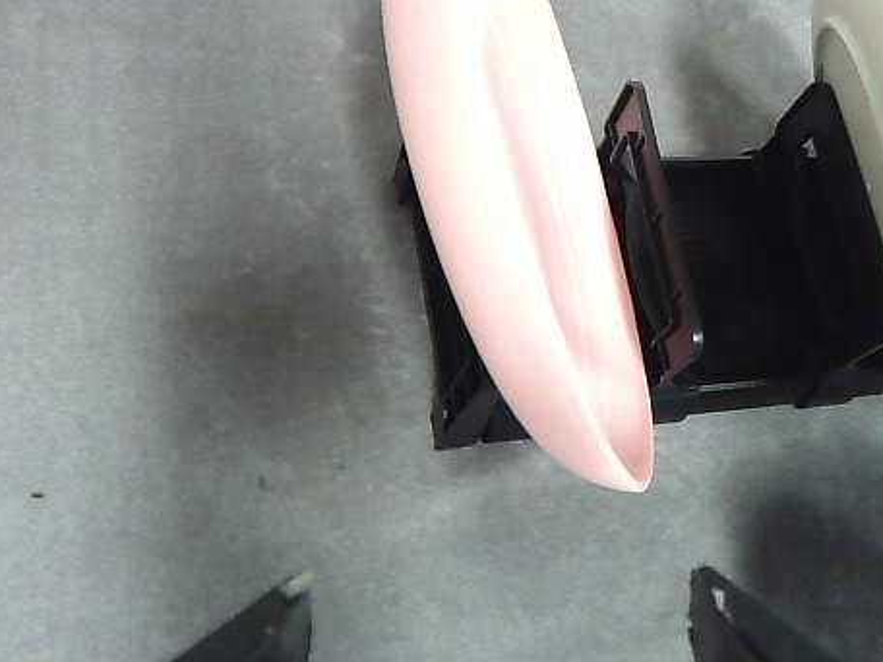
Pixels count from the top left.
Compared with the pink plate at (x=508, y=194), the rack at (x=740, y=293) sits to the right in the photo.
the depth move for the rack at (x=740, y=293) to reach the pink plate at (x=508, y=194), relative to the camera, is closer
